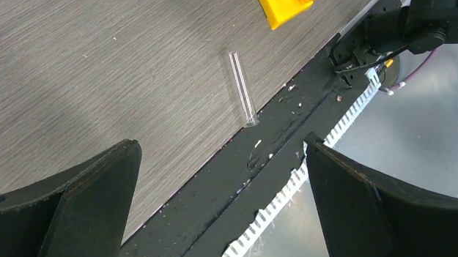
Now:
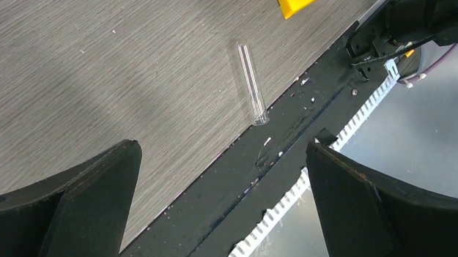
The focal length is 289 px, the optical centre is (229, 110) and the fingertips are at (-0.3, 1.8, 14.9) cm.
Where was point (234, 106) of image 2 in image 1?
[226, 109]
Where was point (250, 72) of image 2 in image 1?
[240, 78]
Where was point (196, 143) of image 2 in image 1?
[190, 143]
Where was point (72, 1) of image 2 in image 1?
[78, 10]
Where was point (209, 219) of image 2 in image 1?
[203, 218]
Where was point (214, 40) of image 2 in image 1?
[206, 48]
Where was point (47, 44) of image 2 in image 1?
[54, 48]
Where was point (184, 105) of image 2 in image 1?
[179, 108]
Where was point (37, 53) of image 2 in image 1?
[44, 57]
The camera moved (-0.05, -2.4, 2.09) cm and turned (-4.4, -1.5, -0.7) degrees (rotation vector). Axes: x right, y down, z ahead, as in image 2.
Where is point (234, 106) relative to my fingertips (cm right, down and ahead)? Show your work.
Same point in image 1: (226, 109)
Lens distortion: small
Without the rotation = (226, 109) rotated by (4.4, 1.5, 0.7) degrees = (234, 87)
Shift in y = 87 - 106 = -19 px
Pixels from centre = 87 - 110 = -23 px
Depth = (focal length * move down - pixels from centre * move ahead) / shift = (289 * (-2.4) - (-23) * 2.09) / (-19) = (-693.6 - (-48.07)) / (-19) = -645.53 / (-19) = 34.0 cm
Right of the camera = (x - centre x) * depth / focal length = (234 - 229) * 34.0 / 289 = 0.6 cm
Down from the camera = (y - centre y) * depth / focal length = (106 - 110) * 34.0 / 289 = -0.5 cm
From the fingertips = (right, down, depth) - fingertips = (0.6, -0.5, 34.0) - (-0.3, 1.8, 14.9) = (0.9, -2.3, 19.1) cm
Between the fingers? no
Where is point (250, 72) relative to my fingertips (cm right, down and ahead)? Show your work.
Same point in image 1: (240, 78)
Lens distortion: small
Without the rotation = (240, 78) rotated by (4.4, 1.5, 0.7) degrees = (248, 55)
Shift in y = 55 - 72 = -17 px
Pixels from centre = 55 - 110 = -55 px
Depth = (focal length * move down - pixels from centre * move ahead) / shift = (289 * (-2.4) - (-55) * 2.09) / (-17) = (-693.6 - (-114.95)) / (-17) = -578.65 / (-17) = 34.0 cm
Right of the camera = (x - centre x) * depth / focal length = (250 - 229) * 34.0 / 289 = 2.5 cm
Down from the camera = (y - centre y) * depth / focal length = (72 - 110) * 34.0 / 289 = -4.5 cm
From the fingertips = (right, down, depth) - fingertips = (2.5, -4.5, 34.0) - (-0.3, 1.8, 14.9) = (2.8, -6.3, 19.1) cm
Between the fingers? no
